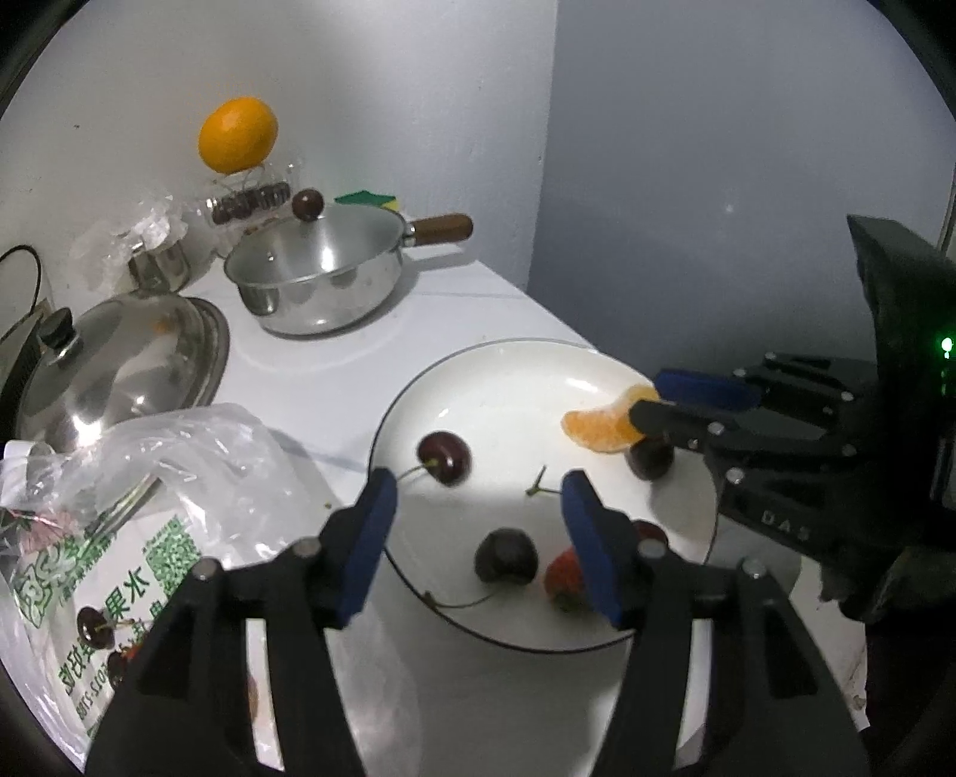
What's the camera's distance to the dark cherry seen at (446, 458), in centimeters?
17.9 centimeters or so.
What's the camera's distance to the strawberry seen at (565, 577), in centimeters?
13.3 centimeters or so.
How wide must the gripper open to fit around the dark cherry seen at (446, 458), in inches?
It measures about 1.2 inches.
